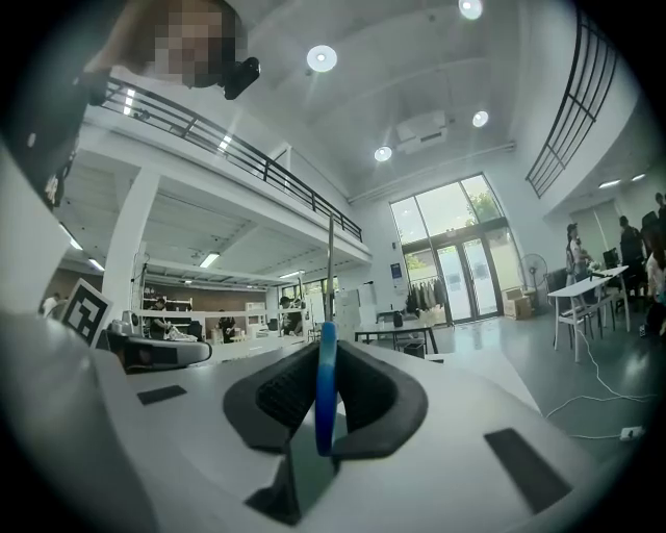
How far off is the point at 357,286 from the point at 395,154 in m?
4.661

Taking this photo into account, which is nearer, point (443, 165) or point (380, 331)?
point (380, 331)

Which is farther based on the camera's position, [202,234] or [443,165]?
[443,165]

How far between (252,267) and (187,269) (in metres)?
3.588

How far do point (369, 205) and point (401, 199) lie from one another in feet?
3.782

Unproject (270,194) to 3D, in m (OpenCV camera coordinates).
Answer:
(-0.843, -0.976, 2.012)

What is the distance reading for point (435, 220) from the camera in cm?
436.2

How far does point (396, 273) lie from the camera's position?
459.0cm

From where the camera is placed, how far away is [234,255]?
3.680 metres

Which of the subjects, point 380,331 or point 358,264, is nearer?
point 380,331

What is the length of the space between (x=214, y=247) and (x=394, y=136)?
584.7 centimetres

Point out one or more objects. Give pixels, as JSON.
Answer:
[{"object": "blue-handled metal scissors", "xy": [325, 387]}]

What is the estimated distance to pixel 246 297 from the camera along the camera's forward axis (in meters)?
6.384

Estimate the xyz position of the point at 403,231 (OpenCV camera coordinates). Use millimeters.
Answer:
(2409, -1072, 4872)

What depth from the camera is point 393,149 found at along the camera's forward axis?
13.637ft

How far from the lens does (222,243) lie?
9.454 ft

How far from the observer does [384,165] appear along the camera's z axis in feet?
16.301

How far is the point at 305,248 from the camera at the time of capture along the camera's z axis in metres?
3.933
